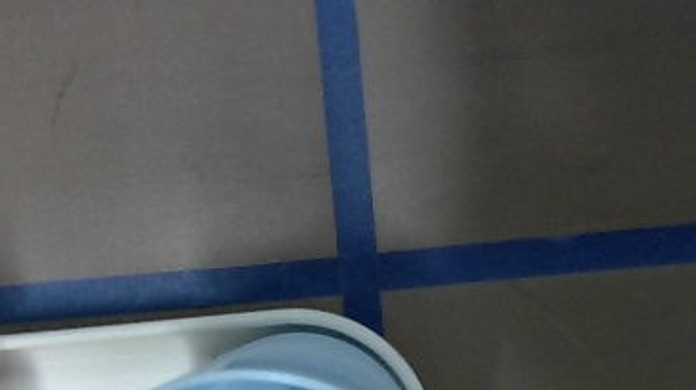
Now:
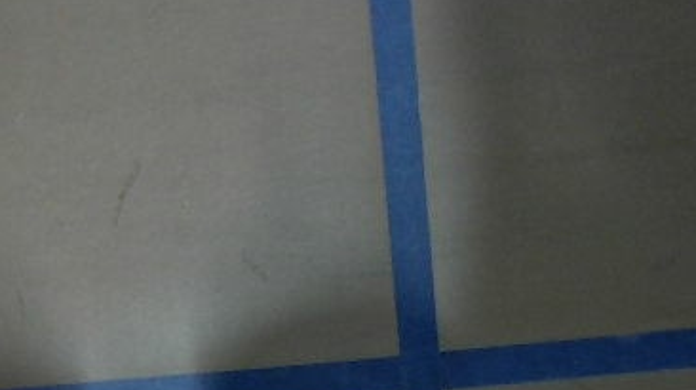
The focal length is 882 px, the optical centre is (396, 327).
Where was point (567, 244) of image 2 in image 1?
[503, 145]
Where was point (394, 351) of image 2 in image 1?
[332, 252]
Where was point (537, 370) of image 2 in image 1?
[473, 271]
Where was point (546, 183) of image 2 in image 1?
[482, 84]
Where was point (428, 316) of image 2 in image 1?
[366, 217]
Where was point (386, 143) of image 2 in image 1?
[323, 43]
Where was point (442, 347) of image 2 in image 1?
[380, 248]
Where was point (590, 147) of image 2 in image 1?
[525, 47]
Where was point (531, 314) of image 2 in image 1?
[467, 216]
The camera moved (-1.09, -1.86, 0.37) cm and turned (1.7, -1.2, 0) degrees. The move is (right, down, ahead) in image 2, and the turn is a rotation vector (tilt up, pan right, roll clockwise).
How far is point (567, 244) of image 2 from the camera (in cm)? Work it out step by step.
In image 1: (503, 145)
Lens distortion: small
Without the rotation = (503, 145) rotated by (-1.7, 1.2, 0) degrees = (521, 172)
Parallax in y = 172 - 244 = -72 px
Pixels from centre = 172 - 327 = -155 px
Depth = (focal length * move down - pixels from centre * move ahead) / parallax = (882 * (-1.86) - (-155) * 0.37) / (-72) = (-1640.52 - (-57.35)) / (-72) = -1583.17 / (-72) = 22.0 cm
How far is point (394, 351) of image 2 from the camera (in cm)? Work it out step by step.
In image 1: (332, 252)
Lens distortion: small
Without the rotation = (332, 252) rotated by (-1.7, 1.2, 0) degrees = (351, 278)
Parallax in y = 278 - 351 = -73 px
Pixels from centre = 278 - 327 = -49 px
Depth = (focal length * move down - pixels from centre * move ahead) / parallax = (882 * (-1.86) - (-49) * 0.37) / (-73) = (-1640.52 - (-18.13)) / (-73) = -1622.39 / (-73) = 22.2 cm
